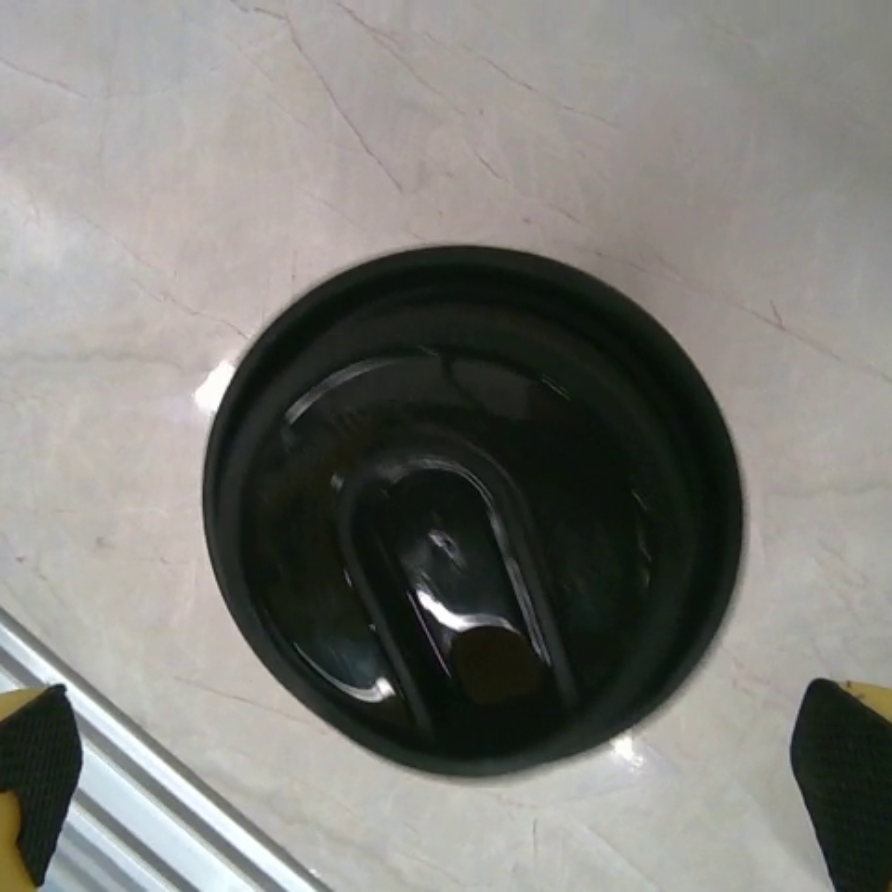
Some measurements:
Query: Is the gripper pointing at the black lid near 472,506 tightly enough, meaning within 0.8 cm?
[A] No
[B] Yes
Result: A
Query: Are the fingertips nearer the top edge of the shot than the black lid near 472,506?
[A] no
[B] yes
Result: A
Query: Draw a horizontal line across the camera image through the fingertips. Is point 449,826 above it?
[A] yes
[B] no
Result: B
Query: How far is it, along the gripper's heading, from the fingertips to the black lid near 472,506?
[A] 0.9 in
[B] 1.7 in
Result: A
